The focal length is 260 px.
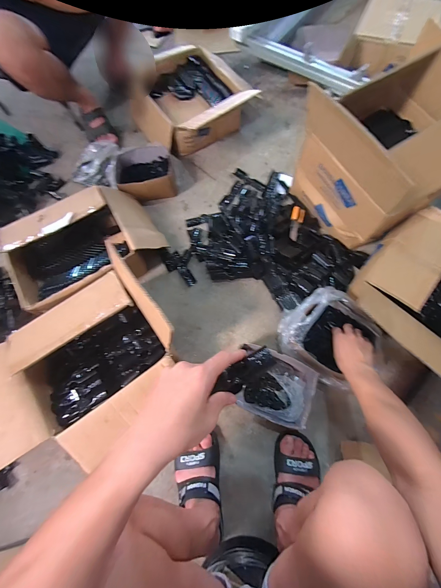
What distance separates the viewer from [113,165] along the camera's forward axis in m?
0.910

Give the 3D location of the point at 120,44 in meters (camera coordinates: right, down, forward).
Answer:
(-0.398, -0.994, 1.025)

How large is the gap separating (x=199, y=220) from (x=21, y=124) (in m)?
0.969

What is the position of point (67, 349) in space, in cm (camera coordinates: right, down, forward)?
(-43.2, 15.8, 73.0)

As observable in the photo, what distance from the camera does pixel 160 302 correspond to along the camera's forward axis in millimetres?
787

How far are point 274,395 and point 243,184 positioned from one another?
2.326ft

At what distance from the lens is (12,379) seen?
563 mm

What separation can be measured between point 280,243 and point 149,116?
2.235 feet

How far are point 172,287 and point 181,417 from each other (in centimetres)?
58.4

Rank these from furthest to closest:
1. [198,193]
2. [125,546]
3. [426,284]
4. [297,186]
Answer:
1. [198,193]
2. [297,186]
3. [426,284]
4. [125,546]

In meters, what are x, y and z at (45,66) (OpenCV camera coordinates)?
(-0.478, -0.622, 0.703)

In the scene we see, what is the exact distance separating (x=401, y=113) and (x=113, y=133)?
971mm

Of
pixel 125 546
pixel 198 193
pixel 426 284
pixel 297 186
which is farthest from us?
pixel 198 193

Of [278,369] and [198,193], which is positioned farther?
[198,193]

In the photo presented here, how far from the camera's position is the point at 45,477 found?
2.178 ft

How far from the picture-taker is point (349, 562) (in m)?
0.268

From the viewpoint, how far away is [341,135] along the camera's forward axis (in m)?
0.559

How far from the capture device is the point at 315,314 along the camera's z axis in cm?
62.4

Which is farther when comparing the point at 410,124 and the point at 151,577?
the point at 410,124

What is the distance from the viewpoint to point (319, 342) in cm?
69.9

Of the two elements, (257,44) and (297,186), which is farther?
(257,44)

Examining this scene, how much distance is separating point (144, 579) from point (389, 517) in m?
0.273

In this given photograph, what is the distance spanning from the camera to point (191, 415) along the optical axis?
0.266 metres
